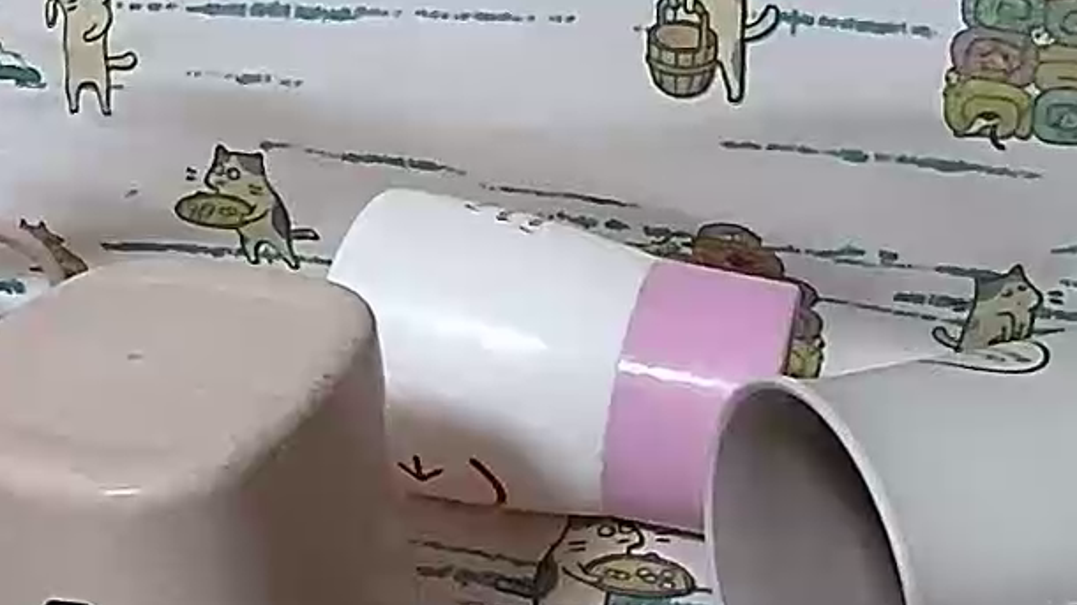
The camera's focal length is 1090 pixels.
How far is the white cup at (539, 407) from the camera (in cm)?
25.4
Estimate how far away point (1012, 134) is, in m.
0.27
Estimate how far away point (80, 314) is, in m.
0.16
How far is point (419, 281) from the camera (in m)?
0.25
